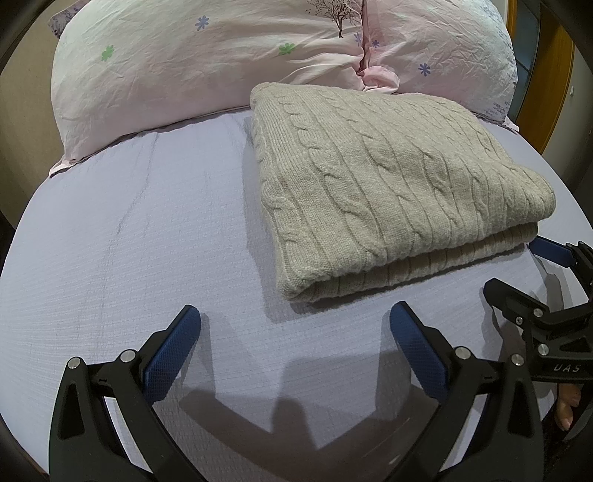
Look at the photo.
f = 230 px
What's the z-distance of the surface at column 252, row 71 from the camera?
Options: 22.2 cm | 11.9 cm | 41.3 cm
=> 22.2 cm
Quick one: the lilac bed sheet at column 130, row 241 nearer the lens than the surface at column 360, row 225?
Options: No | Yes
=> No
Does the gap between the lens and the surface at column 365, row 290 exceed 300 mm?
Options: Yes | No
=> No
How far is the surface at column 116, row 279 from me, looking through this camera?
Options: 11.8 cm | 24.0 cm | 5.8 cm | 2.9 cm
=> 11.8 cm
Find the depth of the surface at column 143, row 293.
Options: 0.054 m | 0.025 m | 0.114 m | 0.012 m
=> 0.114 m
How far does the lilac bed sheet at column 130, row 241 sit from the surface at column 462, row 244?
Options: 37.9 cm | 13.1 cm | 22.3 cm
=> 22.3 cm
